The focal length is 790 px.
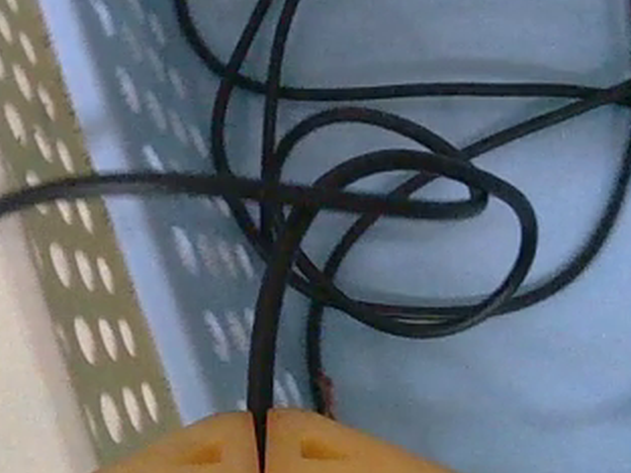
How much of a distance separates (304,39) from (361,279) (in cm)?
6.3

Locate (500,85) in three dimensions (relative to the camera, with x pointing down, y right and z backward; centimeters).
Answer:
(-3.7, 4.4, -19.2)

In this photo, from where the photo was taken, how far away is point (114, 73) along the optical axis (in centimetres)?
13.0

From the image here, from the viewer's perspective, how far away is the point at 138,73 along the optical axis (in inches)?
5.79

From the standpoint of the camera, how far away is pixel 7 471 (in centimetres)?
19.4

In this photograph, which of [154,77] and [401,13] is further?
[401,13]

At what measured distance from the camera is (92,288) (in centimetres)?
14.1

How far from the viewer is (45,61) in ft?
0.548

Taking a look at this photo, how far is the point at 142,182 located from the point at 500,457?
11.9 centimetres

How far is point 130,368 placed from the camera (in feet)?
0.484

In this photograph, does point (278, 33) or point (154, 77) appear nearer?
point (154, 77)

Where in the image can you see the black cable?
(407, 195)

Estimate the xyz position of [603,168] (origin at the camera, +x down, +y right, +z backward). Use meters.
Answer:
(-0.017, 0.068, -0.193)

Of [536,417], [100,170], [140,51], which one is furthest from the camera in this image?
[536,417]

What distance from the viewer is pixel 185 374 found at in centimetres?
11.5

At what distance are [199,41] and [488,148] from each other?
0.254 feet

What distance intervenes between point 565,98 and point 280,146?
0.070 m

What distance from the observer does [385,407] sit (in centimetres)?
19.1
